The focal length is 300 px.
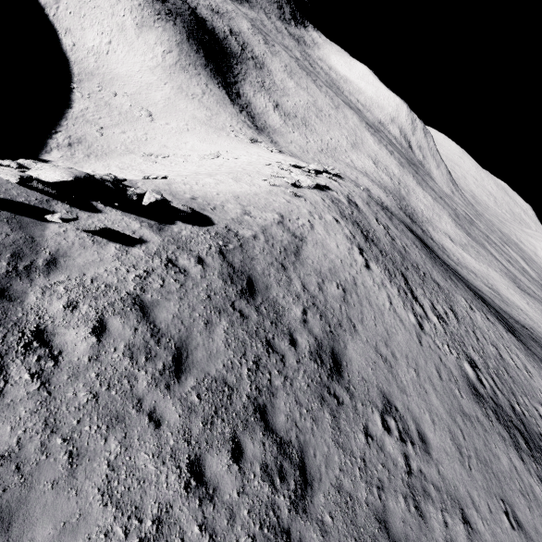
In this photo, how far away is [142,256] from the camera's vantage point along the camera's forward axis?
9098 mm

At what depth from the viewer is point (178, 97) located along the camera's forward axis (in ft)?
189

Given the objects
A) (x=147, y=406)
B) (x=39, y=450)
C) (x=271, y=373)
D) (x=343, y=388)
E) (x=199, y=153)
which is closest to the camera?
(x=39, y=450)

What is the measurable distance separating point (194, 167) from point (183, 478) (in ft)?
109

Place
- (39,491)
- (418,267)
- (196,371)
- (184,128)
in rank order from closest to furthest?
(39,491), (196,371), (418,267), (184,128)

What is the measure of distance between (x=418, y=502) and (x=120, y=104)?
63.9 meters

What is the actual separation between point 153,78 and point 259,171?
46439 mm

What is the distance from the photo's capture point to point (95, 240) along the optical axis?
8.81 meters

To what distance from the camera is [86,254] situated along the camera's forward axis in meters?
8.23

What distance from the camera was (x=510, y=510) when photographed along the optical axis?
35.9 feet

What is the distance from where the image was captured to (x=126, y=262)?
8617 millimetres

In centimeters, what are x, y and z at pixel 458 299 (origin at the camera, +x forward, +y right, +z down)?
(2624, 1650, 249)

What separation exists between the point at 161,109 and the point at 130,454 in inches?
2409

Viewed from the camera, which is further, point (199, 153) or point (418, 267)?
point (199, 153)

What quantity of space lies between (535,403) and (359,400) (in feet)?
60.4

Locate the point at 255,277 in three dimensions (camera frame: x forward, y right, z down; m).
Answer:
(11.32, -0.59, 0.23)

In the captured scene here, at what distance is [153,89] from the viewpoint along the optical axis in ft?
185

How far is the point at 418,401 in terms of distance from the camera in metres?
12.1

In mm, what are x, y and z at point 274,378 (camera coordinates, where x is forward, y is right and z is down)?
(8529, 91, 3111)

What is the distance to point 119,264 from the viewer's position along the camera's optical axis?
27.7 feet

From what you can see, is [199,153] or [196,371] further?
[199,153]

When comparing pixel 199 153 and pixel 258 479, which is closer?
pixel 258 479

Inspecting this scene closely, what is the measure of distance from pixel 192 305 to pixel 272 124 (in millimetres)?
78183
